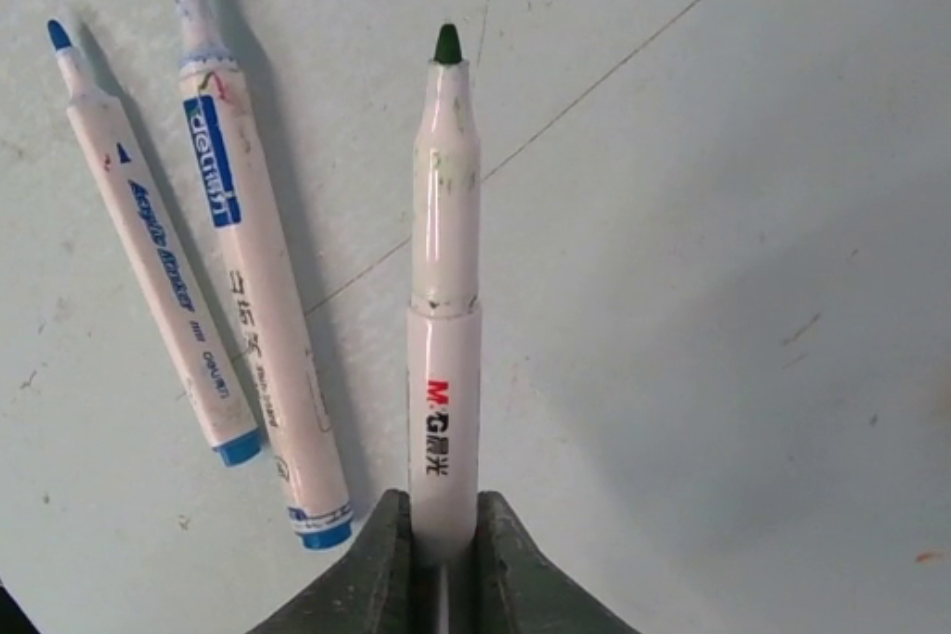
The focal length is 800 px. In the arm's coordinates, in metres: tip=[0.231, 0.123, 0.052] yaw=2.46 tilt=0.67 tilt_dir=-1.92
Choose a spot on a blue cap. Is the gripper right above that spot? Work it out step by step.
Blue cap: at (241, 447)
Going straight down, the gripper lands at: (493, 436)
Gap right in the image: about -0.062 m
Gap up in the image: about -0.004 m
Image right, in the arm's axes = (cos(yaw), sin(yaw)) = (cos(2.46), sin(2.46)) = (-0.777, 0.630)
Image up, in the arm's axes = (-sin(yaw), cos(yaw)) = (-0.630, -0.777)
Move = gap right * image right + gap up * image up = -0.062 * (-0.777, 0.630) + (-0.004) * (-0.630, -0.777) = (0.051, -0.036) m
Target = tip + move = (0.231, 0.123) + (0.051, -0.036) = (0.282, 0.087) m
Length of the move = sqrt(0.051^2 + (-0.036)^2) = 0.062 m
Lined up (within 0.02 m)? 0.062 >= 0.02, so no
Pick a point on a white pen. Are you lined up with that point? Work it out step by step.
White pen: at (121, 173)
Going straight down, the gripper lands at: (493, 436)
Gap right in the image: about -0.086 m
Gap up in the image: about 0.063 m
Image right, in the arm's axes = (cos(yaw), sin(yaw)) = (cos(2.46), sin(2.46)) = (-0.777, 0.630)
Image up, in the arm's axes = (-sin(yaw), cos(yaw)) = (-0.630, -0.777)
Move = gap right * image right + gap up * image up = -0.086 * (-0.777, 0.630) + 0.063 * (-0.630, -0.777) = (0.027, -0.103) m
Target = tip + move = (0.231, 0.123) + (0.027, -0.103) = (0.258, 0.020) m
Length of the move = sqrt(0.027^2 + (-0.103)^2) = 0.106 m
Lined up (within 0.02 m)? 0.106 >= 0.02, so no
